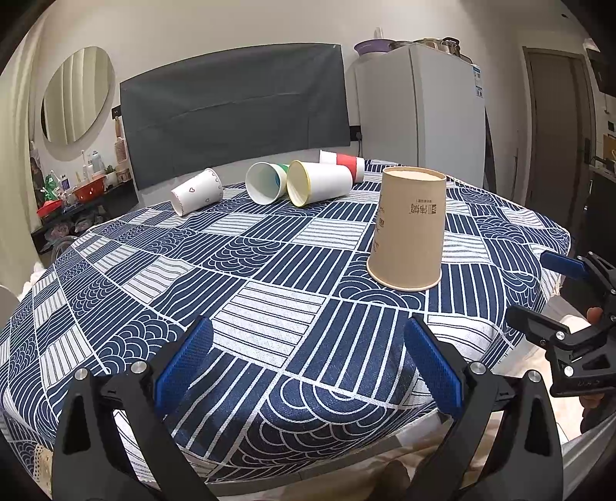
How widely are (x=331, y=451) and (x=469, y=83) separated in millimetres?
1273

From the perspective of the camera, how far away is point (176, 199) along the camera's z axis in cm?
38.4

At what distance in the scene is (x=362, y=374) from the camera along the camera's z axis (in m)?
0.118

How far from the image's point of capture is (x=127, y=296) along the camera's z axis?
0.645 feet

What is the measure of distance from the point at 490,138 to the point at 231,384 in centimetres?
203.5

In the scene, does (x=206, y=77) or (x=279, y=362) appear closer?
(x=279, y=362)

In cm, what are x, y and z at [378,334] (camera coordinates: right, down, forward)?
(4.6, 5.3, 14.2)

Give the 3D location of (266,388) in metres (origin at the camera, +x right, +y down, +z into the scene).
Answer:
(-0.022, 0.075, 0.114)

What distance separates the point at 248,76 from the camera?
89.0cm

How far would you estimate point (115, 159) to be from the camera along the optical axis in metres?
0.837

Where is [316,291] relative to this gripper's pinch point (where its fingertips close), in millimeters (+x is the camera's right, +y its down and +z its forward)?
(8, -3, 57)

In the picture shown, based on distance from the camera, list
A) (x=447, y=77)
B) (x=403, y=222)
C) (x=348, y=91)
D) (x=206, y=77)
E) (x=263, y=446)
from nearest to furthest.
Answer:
1. (x=263, y=446)
2. (x=403, y=222)
3. (x=447, y=77)
4. (x=206, y=77)
5. (x=348, y=91)

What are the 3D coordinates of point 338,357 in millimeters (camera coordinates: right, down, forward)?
(19, 63, 130)

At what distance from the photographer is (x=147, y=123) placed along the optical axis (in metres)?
0.834

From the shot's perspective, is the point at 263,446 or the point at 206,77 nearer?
the point at 263,446

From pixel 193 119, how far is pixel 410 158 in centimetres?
100.3

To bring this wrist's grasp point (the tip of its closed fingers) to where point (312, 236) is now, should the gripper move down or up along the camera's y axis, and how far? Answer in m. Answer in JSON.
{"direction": "up", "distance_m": 0.052}

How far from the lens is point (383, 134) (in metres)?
0.997

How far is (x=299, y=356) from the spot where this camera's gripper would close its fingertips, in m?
0.029

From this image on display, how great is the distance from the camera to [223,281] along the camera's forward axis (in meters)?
0.210

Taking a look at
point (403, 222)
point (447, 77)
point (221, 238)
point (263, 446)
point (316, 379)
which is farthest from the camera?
point (447, 77)

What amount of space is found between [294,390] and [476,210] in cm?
35.8

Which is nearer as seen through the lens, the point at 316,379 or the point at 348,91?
the point at 316,379

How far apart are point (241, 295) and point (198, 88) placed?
1.140 metres

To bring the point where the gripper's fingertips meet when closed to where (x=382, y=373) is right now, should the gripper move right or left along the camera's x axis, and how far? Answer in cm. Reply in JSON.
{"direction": "right", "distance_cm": 4.3}

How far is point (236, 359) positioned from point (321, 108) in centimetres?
123.4

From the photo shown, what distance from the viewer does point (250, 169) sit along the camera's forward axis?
1.256ft
